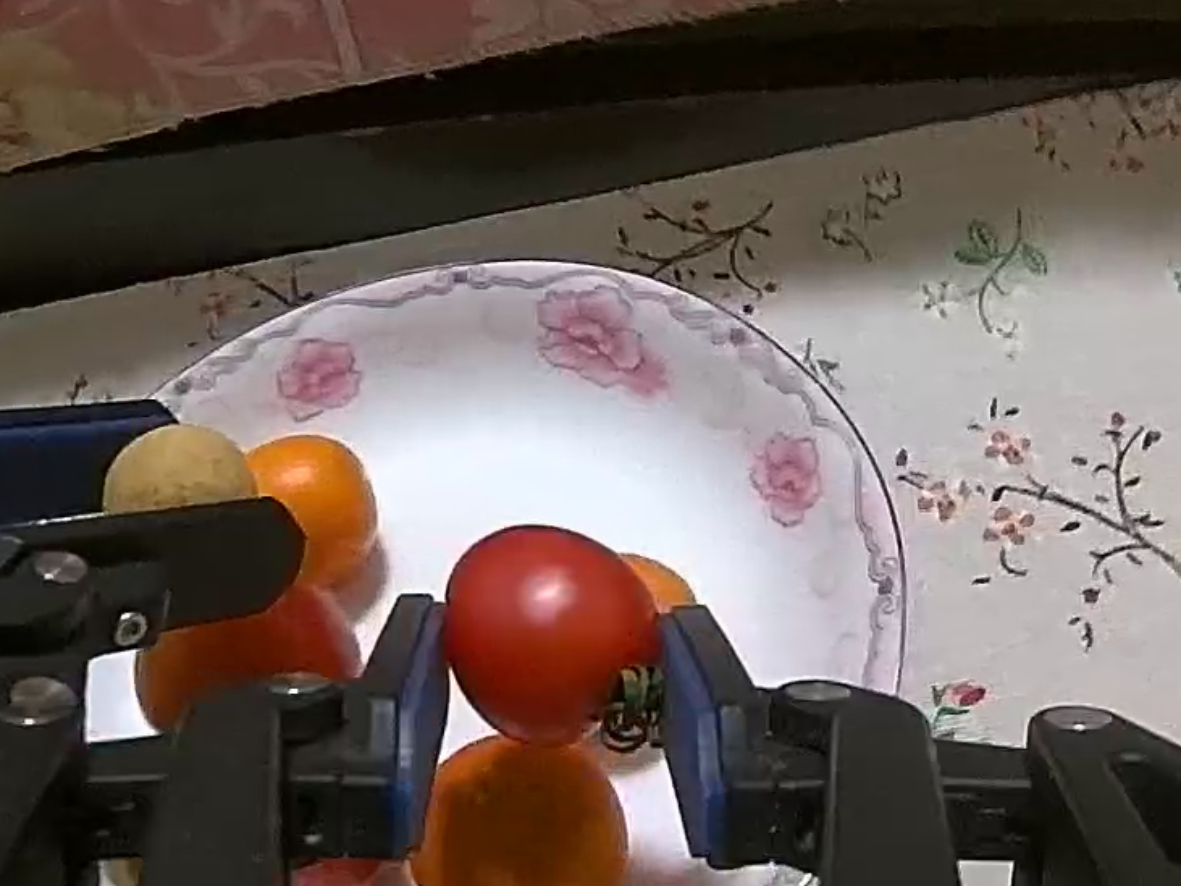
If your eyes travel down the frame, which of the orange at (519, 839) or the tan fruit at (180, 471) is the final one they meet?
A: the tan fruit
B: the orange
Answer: B
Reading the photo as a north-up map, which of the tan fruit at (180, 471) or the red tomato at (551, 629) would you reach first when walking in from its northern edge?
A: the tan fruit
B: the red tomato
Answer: A
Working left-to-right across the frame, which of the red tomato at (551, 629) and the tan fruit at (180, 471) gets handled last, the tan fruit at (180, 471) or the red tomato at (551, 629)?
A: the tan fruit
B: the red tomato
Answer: B
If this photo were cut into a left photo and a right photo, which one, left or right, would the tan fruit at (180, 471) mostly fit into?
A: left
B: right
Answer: A
